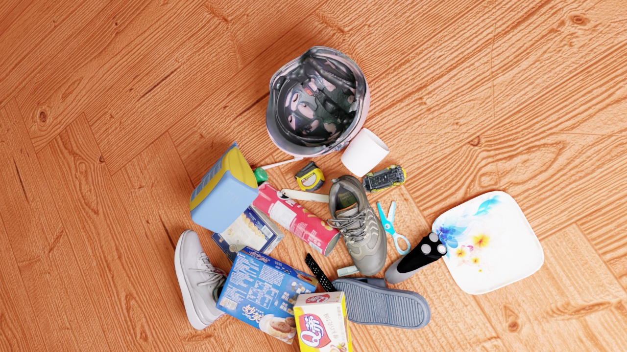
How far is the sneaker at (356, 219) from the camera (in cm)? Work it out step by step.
Opposite edges: (332, 179), (379, 272)
Physical size across the view ≈ 22.8 cm
Size in pixels = √((379 - 332)² + (272 - 179)²) = 104 px
Focal length ≈ 450 px
Distance = focal length · physical size / size in pixels = 450 · 22.8 / 104 = 98.7 cm
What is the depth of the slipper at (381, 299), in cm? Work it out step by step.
Opposite edges: (337, 290), (425, 299)
Physical size across the view ≈ 19.5 cm
Size in pixels = √((425 - 337)² + (299 - 290)²) = 88 px
Distance = focal length · physical size / size in pixels = 450 · 19.5 / 88 = 99.7 cm
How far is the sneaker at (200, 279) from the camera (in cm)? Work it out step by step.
Opposite edges: (186, 229), (211, 324)
Physical size across the view ≈ 25.7 cm
Size in pixels = √((211 - 186)² + (324 - 229)²) = 98 px
Distance = focal length · physical size / size in pixels = 450 · 25.7 / 98 = 118.0 cm
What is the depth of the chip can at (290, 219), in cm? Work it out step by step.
Opposite edges: (258, 191), (335, 245)
Physical size across the view ≈ 23.0 cm
Size in pixels = √((335 - 258)² + (245 - 191)²) = 94 px
Distance = focal length · physical size / size in pixels = 450 · 23.0 / 94 = 110.1 cm
